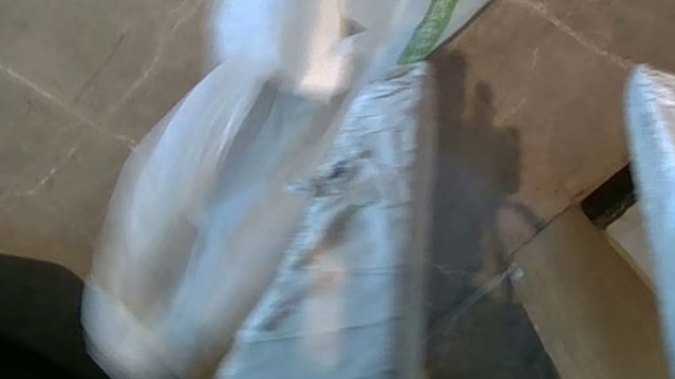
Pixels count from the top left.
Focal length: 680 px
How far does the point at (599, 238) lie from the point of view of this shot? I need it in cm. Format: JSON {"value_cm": 51.9}
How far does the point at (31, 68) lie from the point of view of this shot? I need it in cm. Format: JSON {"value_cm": 52.2}
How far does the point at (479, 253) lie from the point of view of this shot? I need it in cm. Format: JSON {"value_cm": 58.4}
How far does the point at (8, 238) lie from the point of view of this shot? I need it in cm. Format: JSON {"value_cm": 56.4}
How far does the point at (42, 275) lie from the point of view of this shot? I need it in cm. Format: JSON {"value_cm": 57.5}
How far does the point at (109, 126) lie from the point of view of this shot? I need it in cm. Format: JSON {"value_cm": 53.8}
